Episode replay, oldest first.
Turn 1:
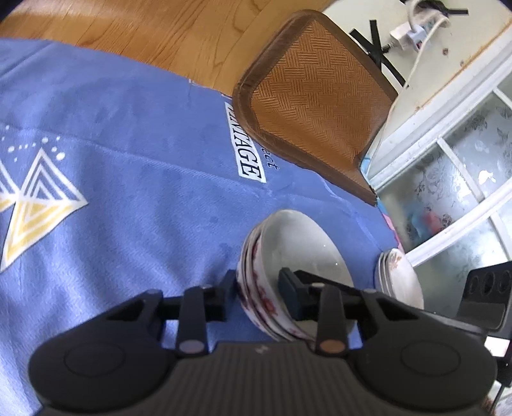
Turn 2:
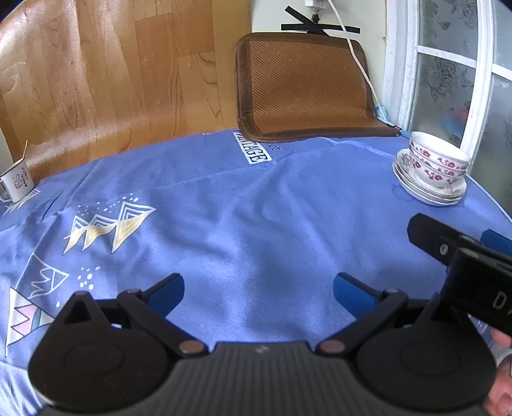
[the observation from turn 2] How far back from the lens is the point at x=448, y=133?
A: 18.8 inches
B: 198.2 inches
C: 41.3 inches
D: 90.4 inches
A
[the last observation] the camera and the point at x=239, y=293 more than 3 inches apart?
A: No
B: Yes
B
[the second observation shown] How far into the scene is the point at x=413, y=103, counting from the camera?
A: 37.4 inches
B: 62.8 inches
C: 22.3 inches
C
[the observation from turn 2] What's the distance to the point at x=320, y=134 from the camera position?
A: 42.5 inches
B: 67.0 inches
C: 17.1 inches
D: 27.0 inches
C
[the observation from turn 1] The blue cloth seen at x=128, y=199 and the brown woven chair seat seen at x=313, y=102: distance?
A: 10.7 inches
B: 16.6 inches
B
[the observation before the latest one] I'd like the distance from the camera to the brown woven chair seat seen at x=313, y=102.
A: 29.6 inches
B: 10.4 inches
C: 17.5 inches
C
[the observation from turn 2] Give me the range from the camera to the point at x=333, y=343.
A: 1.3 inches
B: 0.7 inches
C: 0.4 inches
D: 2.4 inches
D
